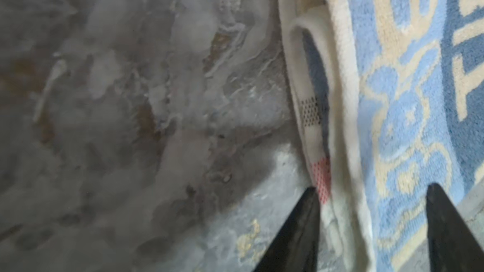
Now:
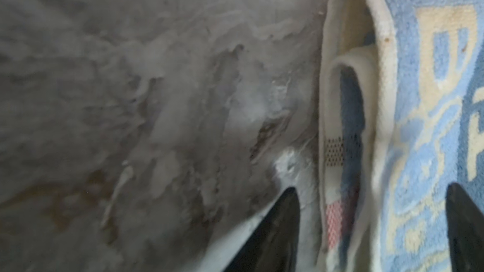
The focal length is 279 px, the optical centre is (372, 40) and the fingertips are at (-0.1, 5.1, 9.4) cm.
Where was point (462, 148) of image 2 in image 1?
[448, 91]
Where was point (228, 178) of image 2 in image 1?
[179, 89]
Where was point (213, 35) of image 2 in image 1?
out of view
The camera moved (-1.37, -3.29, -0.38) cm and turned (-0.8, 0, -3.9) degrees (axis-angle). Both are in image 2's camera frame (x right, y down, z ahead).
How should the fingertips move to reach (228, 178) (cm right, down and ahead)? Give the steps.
Match in image 1: (179, 89)
Lens distortion: small
Corrected for the turn = (179, 89) rotated by (0.8, 0, 3.9) degrees = (177, 72)
Disparity in y = 72 - 178 = -106 px
Pixels from centre = 72 - 40 = 32 px
Depth = (focal length * move down - pixels from centre * move ahead) / disparity = (279 * (-3.29) - 32 * (-0.38)) / (-106) = (-917.91 - (-12.16)) / (-106) = -905.75 / (-106) = 8.5 cm
Right of the camera: about -4.4 cm
Down from the camera: about 4.0 cm
From the fingertips = (right, down, depth) - fingertips = (-4.4, 4.0, 8.5) - (-0.1, 5.1, 9.4) = (-4.3, -1.1, -0.9) cm
Between the fingers? maybe
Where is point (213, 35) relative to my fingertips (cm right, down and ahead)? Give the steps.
Match in image 1: out of view, so can't triangulate
Depth by eye: about 8.1 cm
Right of the camera = (x - centre x) * depth / focal length = (213 - 372) * 8.1 / 279 = -4.6 cm
Down from the camera = (y - centre y) * depth / focal length = (35 - 40) * 8.1 / 279 = -0.1 cm
From the fingertips = (right, down, depth) - fingertips = (-4.6, -0.1, 8.1) - (-0.1, 5.1, 9.4) = (-4.5, -5.2, -1.3) cm
Between the fingers? no
